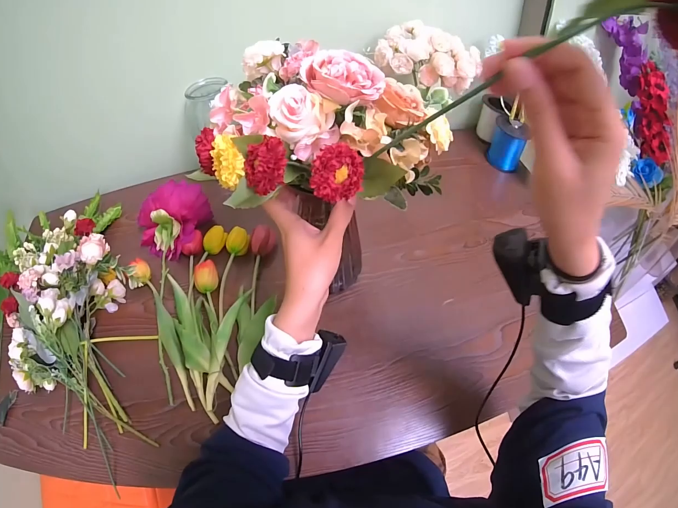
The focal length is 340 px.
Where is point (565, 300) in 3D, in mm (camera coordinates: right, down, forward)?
(157, 33, 195)

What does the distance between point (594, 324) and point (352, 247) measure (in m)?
0.334

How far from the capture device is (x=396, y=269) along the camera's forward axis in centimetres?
53.0

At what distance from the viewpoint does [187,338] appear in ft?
1.407

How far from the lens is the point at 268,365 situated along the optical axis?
0.305 meters

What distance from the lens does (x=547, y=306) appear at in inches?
8.53

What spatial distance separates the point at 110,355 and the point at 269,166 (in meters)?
0.422

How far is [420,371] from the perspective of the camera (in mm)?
437

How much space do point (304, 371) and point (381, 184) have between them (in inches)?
7.68

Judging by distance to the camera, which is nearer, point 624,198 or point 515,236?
point 515,236

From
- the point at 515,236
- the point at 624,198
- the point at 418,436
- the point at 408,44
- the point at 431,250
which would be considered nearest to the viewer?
the point at 515,236

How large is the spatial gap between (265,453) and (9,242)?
24.82 inches

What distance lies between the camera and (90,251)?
38.8cm

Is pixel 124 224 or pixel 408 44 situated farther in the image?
pixel 124 224

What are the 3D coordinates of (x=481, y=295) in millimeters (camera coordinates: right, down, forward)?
(223, 67, 498)

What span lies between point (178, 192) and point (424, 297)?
0.432m

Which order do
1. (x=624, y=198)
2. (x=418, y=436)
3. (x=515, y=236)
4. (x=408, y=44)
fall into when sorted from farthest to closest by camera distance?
(x=624, y=198)
(x=408, y=44)
(x=418, y=436)
(x=515, y=236)

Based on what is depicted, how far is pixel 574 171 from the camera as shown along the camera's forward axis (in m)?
0.137

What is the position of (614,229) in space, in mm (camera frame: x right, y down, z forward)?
(865, -62, 795)

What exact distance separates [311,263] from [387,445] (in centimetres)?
26.0

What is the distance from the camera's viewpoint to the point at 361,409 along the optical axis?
16.00 inches

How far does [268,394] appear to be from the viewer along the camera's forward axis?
304 mm
